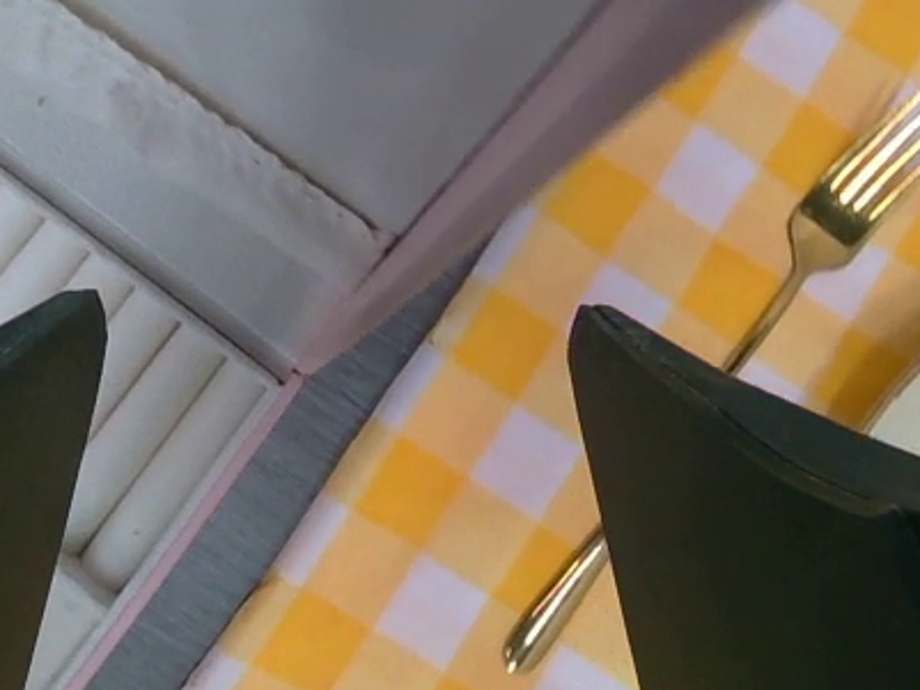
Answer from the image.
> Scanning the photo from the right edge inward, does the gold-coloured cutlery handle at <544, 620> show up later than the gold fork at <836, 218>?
yes
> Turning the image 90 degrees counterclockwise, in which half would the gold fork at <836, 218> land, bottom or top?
top
